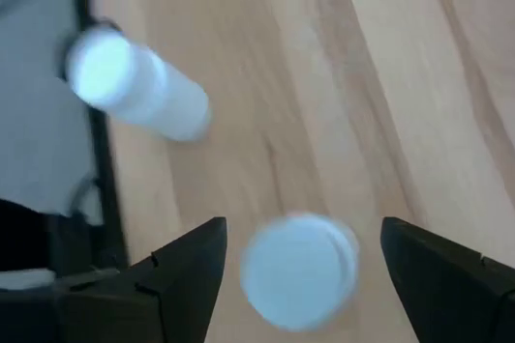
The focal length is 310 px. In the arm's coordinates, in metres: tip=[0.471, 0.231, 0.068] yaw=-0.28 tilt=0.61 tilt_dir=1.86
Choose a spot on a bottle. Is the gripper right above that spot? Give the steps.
Bottle: at (121, 78)
Where the gripper would land: (334, 227)
Error right in the image ≈ -0.080 m
Error up in the image ≈ 0.064 m
Image right, in the arm's axes = (cos(yaw), sin(yaw)) = (cos(-0.28), sin(-0.28)) = (0.961, -0.276)
Image up, in the arm's axes = (-sin(yaw), cos(yaw)) = (0.276, 0.961)
Move = error right · image right + error up · image up = -0.080 · (0.961, -0.276) + 0.064 · (0.276, 0.961) = (-0.059, 0.084) m
Target = tip + move = (0.471, 0.231) + (-0.059, 0.084) = (0.412, 0.315) m
Length of the move = √((-0.059)² + 0.084²) = 0.103 m
Lined up (within 0.02 m)? 0.103 ≥ 0.02, so no
